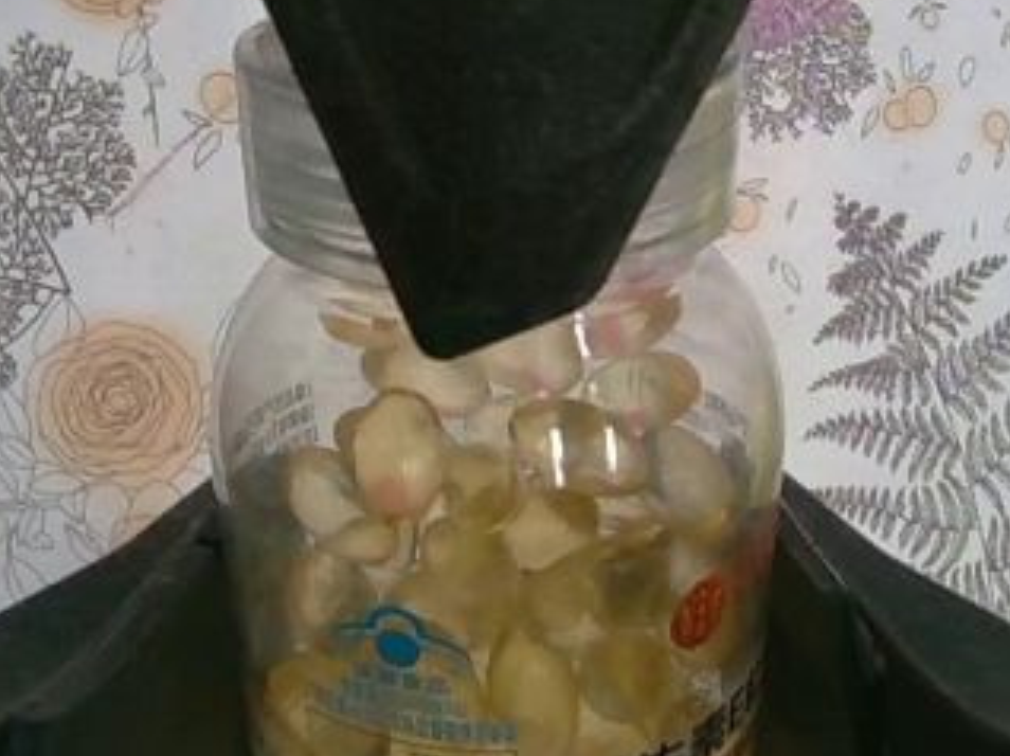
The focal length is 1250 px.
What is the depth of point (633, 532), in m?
0.095
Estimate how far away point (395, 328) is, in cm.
9.4
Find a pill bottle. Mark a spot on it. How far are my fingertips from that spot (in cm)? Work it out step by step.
Where the fingertips would meet: pixel (507, 479), depth ≈ 14.9 cm
Pill bottle: pixel (500, 551), depth ≈ 9.3 cm
Ahead = object depth - fingertip depth = 9.3 - 14.9 = -5.6 cm
Right of the fingertips ≈ 0.0 cm
Down from the fingertips ≈ -0.2 cm
Straight-line distance = √(ahead² + right² + down²) = √((-5.6)² + 0.0² + (-0.2)²) = 5.6 cm
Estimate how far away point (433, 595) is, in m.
0.094
